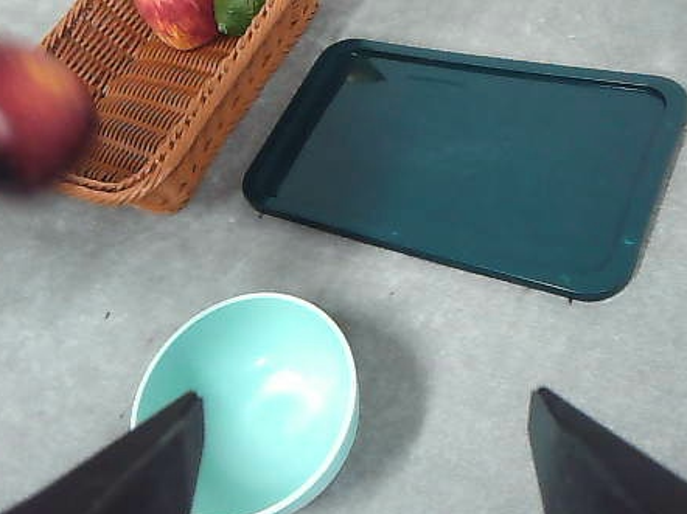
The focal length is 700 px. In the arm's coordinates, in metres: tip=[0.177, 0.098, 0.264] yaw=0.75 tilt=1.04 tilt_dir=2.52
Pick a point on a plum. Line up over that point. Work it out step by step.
Plum: pixel (17, 106)
Where the gripper would land: below the image
Error right in the image ≈ -0.134 m
Error up in the image ≈ 0.135 m
Image right, in the arm's axes = (cos(yaw), sin(yaw)) = (cos(0.75), sin(0.75)) = (0.732, 0.682)
Image up, in the arm's axes = (-sin(yaw), cos(yaw)) = (-0.682, 0.732)
Move = error right × image right + error up × image up = -0.134 × (0.732, 0.682) + 0.135 × (-0.682, 0.732) = (-0.190, 0.007) m
New position = tip + move = (0.177, 0.098) + (-0.190, 0.007) = (-0.013, 0.105) m
Distance to move = √((-0.190)² + 0.007²) = 0.190 m
Lined up to begin with (within 0.02 m)? 0.190 ≥ 0.02, so no
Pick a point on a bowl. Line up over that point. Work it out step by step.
Bowl: pixel (252, 402)
Where the gripper would land: below the image
Error right in the image ≈ -0.145 m
Error up in the image ≈ 0.117 m
Image right, in the arm's axes = (cos(yaw), sin(yaw)) = (cos(0.75), sin(0.75)) = (0.732, 0.682)
Image up, in the arm's axes = (-sin(yaw), cos(yaw)) = (-0.682, 0.732)
Move = error right × image right + error up × image up = -0.145 × (0.732, 0.682) + 0.117 × (-0.682, 0.732) = (-0.186, -0.013) m
New position = tip + move = (0.177, 0.098) + (-0.186, -0.013) = (-0.009, 0.085) m
Distance to move = √((-0.186)² + (-0.013)²) = 0.186 m
Lined up to begin with (within 0.02 m)? 0.186 ≥ 0.02, so no
